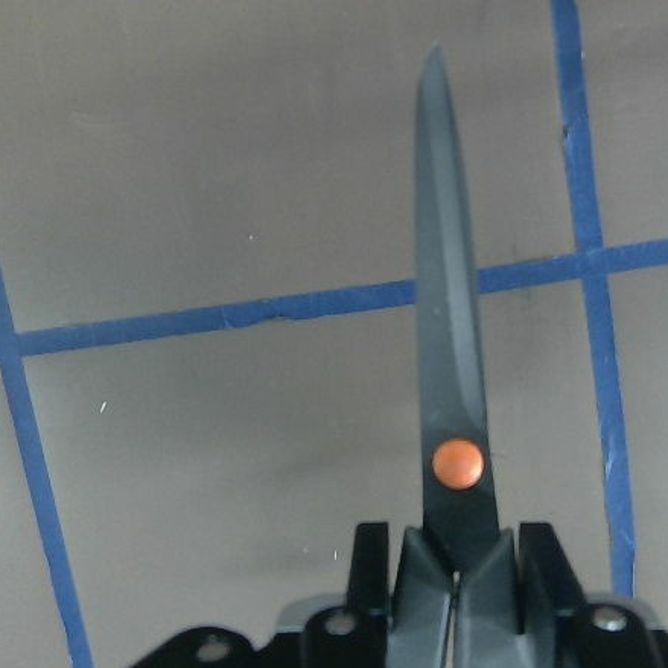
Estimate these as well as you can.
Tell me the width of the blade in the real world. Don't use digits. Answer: thirteen millimetres
